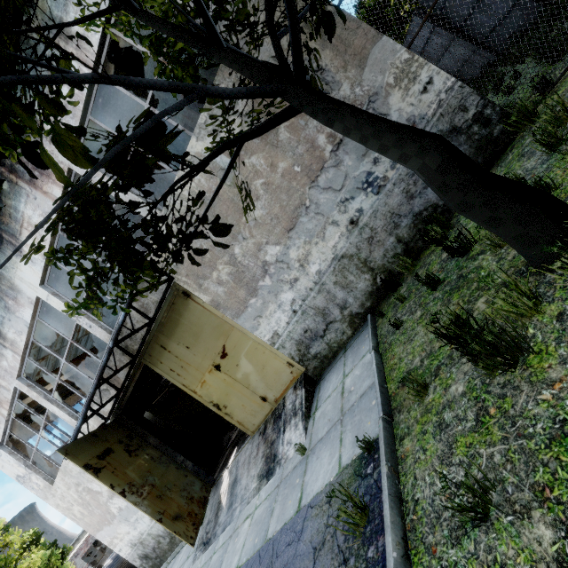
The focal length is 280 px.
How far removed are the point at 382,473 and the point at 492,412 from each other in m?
1.13

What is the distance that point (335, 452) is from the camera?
159 inches

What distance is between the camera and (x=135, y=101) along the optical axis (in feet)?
32.7

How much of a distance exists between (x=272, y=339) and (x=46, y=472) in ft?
38.9

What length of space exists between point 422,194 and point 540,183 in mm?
2435

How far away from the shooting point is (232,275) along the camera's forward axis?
682cm

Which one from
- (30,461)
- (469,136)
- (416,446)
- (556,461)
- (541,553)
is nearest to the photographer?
(541,553)

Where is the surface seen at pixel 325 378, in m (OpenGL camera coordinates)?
(0.96, -2.20, -6.61)

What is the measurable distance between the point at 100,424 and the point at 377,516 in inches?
378

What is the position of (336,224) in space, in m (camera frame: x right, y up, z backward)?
(1.10, 1.25, -5.94)

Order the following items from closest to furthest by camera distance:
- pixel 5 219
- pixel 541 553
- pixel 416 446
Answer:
pixel 541 553 < pixel 416 446 < pixel 5 219

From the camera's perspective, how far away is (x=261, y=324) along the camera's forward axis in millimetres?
7023

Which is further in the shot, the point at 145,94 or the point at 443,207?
the point at 145,94

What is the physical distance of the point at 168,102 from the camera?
349 inches

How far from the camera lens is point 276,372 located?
7.29 meters

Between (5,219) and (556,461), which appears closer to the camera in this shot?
(556,461)

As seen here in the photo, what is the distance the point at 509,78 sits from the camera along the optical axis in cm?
702

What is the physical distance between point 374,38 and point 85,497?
16.6 m

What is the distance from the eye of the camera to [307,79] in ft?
11.7

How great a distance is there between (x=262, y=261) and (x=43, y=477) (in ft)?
42.9

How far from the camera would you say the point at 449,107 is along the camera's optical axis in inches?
195

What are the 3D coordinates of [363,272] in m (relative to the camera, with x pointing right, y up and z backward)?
(1.71, 0.26, -6.10)

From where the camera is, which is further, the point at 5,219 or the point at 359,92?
the point at 5,219
